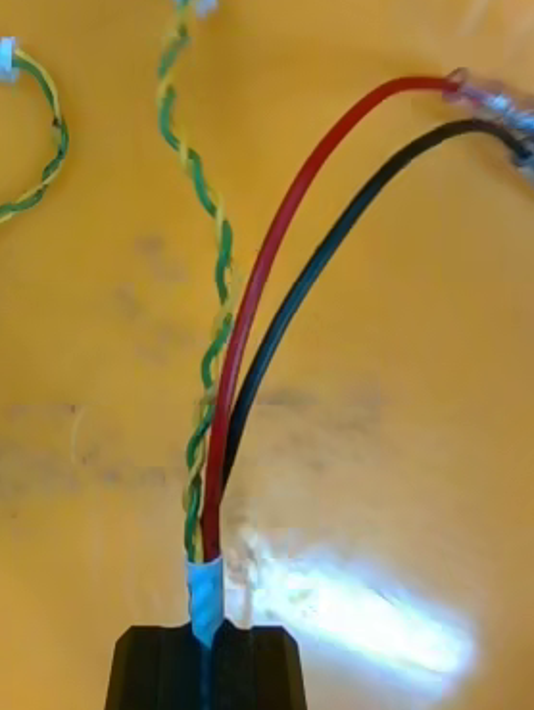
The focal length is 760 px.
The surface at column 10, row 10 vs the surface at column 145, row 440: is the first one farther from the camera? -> Nope
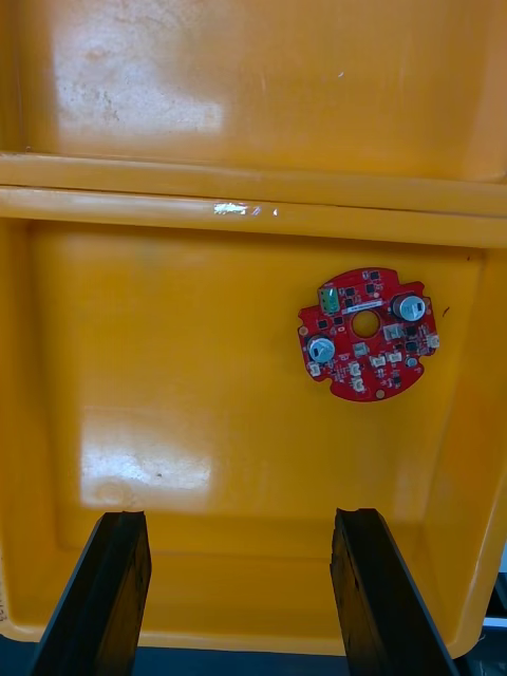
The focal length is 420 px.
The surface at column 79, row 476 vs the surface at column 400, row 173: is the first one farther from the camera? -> Yep
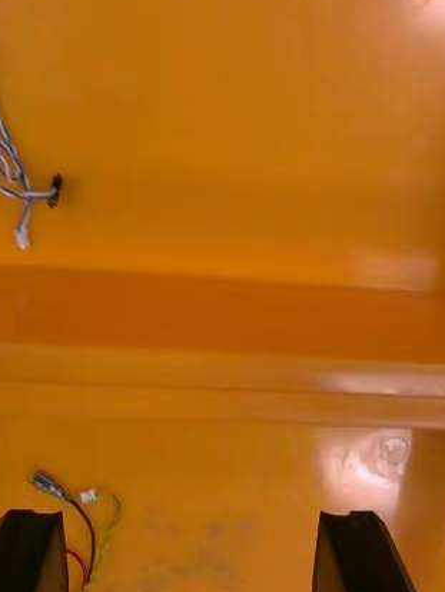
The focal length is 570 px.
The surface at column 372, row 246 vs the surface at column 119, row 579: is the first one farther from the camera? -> Nope
